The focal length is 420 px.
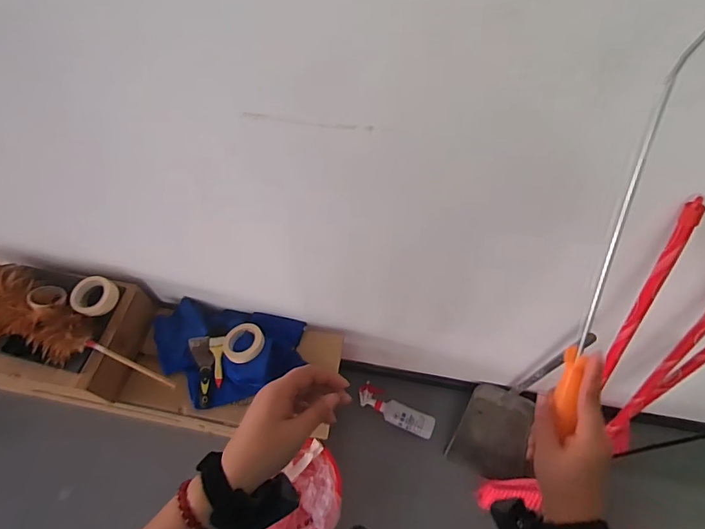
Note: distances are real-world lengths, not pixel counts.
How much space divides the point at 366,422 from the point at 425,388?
25.3 centimetres

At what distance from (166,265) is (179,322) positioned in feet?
0.61

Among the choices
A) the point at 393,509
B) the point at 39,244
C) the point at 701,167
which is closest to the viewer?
the point at 701,167

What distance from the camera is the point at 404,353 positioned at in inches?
52.88

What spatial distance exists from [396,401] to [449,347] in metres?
0.44

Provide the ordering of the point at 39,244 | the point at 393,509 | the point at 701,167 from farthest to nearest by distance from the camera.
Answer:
1. the point at 393,509
2. the point at 39,244
3. the point at 701,167

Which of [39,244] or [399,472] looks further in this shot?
[399,472]

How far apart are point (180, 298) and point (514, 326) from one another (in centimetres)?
99.7

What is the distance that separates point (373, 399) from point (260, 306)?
1.799 feet

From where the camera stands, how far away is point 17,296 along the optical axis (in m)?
1.18

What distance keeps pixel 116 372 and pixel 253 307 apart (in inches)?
17.08

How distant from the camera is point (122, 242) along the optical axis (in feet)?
4.17

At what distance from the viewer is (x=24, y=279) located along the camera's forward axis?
1204 mm

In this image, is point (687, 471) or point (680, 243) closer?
point (680, 243)

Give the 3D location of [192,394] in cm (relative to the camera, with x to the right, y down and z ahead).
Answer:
(-47.3, 38.6, 122.7)

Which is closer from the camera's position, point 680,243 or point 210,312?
point 680,243

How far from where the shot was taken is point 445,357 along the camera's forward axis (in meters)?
1.23

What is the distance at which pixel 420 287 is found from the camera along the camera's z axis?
1.03 meters

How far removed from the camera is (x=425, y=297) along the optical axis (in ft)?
3.46

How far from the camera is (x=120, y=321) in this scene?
1.20 metres

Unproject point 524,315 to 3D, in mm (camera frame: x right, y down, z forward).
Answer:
(380, 114, 953)

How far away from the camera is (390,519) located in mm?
1401

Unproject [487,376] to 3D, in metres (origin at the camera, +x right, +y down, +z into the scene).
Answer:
(0.386, 0.322, 1.226)
